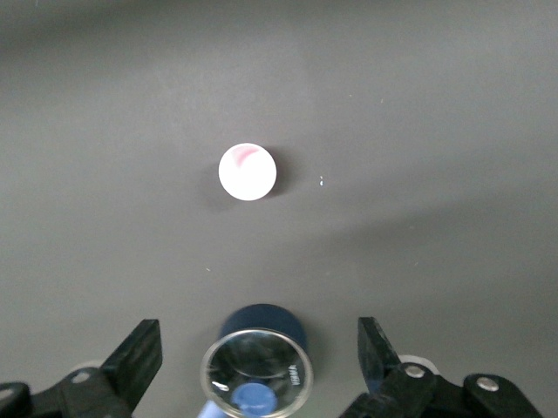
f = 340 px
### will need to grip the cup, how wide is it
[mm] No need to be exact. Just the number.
79

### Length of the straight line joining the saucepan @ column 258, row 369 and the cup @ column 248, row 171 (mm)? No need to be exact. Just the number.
335

